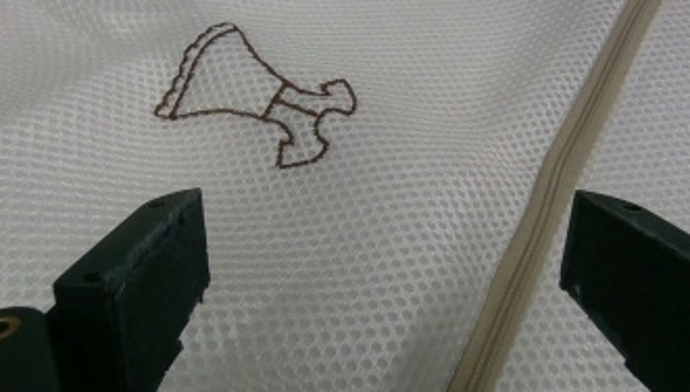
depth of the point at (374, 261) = 155 millimetres.
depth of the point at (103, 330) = 63 millimetres.
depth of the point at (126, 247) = 71 millimetres.
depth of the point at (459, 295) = 151 millimetres.
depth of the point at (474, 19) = 222 millimetres.
